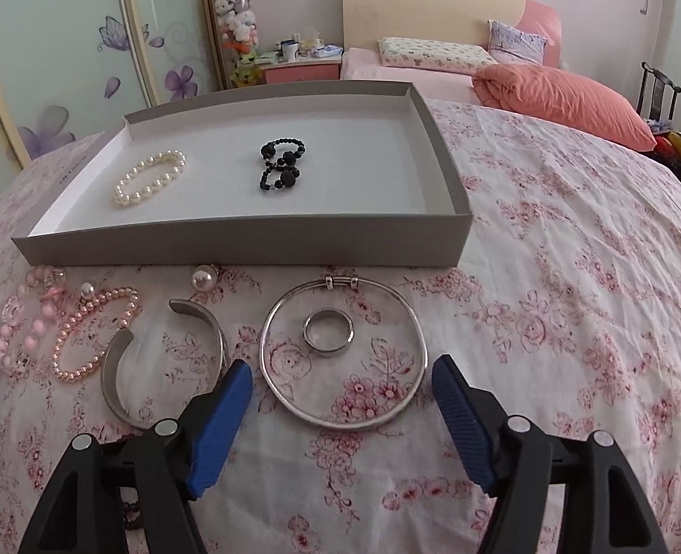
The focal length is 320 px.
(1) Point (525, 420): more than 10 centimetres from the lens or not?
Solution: no
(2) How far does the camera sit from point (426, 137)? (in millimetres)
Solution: 212 millimetres
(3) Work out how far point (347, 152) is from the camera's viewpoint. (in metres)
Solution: 0.229 metres
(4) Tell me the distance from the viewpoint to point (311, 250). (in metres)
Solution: 0.149 metres
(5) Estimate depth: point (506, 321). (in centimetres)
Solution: 13.5 centimetres
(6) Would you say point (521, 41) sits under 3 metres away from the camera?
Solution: yes
